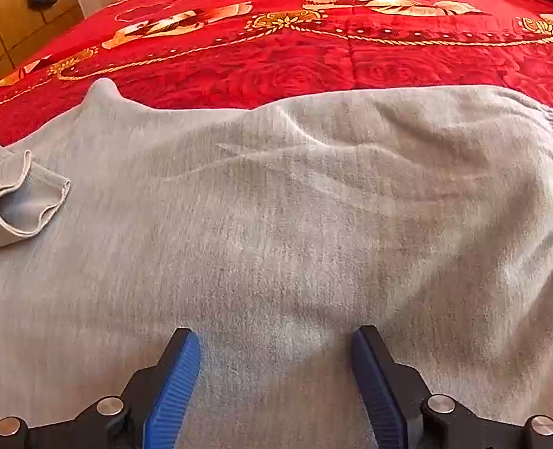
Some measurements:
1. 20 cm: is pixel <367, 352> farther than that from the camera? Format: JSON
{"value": false}
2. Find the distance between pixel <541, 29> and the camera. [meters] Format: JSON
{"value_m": 0.270}
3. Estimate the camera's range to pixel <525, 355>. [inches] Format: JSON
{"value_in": 3.3}
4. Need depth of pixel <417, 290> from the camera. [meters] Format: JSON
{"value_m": 0.109}
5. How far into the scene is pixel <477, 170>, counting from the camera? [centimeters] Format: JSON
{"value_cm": 11.2}
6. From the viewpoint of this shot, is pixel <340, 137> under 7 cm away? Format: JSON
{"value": false}
